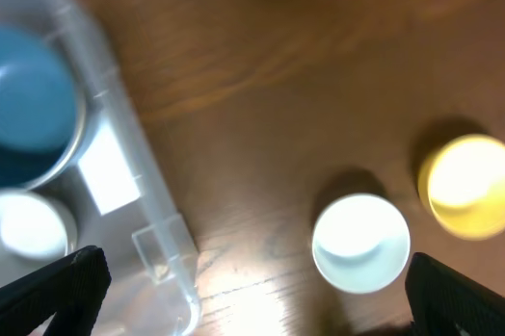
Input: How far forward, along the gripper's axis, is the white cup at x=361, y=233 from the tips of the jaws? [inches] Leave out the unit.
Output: 10.7
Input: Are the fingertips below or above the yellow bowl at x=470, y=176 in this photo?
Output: below
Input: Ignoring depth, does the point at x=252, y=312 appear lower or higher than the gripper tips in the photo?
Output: lower
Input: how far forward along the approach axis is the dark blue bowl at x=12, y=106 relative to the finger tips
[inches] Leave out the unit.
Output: 11.5
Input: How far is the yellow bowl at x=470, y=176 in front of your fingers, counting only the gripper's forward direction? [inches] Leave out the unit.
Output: 11.9
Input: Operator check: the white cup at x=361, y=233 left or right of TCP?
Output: right
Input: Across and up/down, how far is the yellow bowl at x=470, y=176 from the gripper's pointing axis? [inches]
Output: 11.5 to the right / 4.8 down
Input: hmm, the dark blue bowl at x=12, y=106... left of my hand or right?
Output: left
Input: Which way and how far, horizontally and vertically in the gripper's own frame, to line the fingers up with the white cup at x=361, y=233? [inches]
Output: 5.7 to the right / 7.6 down
